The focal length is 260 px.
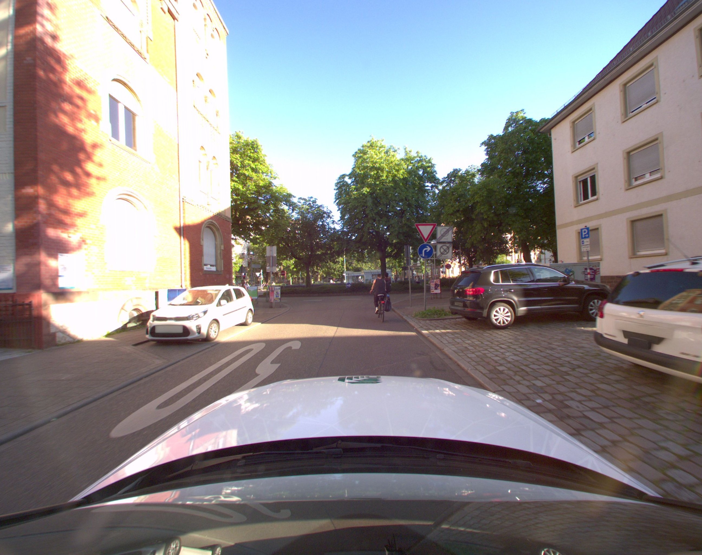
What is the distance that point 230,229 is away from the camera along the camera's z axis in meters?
15.9

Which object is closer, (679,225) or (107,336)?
(107,336)

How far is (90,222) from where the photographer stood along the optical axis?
7.68 metres

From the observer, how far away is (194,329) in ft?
22.1

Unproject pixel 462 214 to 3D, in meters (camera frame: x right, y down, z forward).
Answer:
(7.24, -4.11, 17.91)

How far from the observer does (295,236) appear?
27.7 metres

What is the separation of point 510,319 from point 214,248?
564 inches

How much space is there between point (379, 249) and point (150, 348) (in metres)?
24.5

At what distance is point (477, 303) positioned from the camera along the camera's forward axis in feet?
22.5

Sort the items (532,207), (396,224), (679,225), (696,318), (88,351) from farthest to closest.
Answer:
(396,224) > (532,207) > (679,225) > (88,351) > (696,318)

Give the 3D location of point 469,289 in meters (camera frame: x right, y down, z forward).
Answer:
(3.06, 0.36, 7.08)

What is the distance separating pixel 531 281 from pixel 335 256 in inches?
1012

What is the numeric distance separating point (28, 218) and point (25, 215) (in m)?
0.09

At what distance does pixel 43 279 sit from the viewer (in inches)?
257

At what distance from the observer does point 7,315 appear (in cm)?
647

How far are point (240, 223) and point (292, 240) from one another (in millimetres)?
10888

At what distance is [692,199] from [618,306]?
433 inches

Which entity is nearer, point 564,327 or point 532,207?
point 564,327

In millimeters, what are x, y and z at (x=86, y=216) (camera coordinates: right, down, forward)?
(-7810, -1695, 7617)

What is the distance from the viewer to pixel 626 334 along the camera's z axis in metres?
3.33

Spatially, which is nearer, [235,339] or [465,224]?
[235,339]

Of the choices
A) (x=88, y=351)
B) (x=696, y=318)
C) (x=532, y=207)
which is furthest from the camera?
(x=532, y=207)

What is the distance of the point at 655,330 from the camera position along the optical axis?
3.03m
